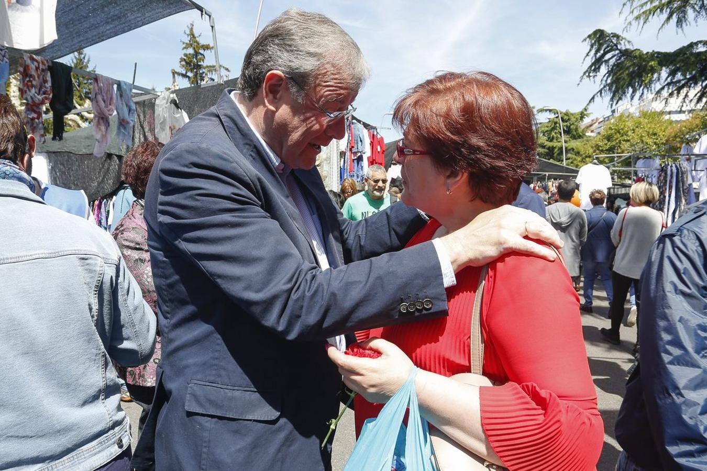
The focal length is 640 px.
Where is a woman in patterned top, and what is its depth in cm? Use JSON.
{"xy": [139, 266], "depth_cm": 355.1}
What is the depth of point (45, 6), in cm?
392.0
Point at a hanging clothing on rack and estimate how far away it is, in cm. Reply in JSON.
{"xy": [34, 92], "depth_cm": 458.0}
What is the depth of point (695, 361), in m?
2.093
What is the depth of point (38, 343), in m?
2.149
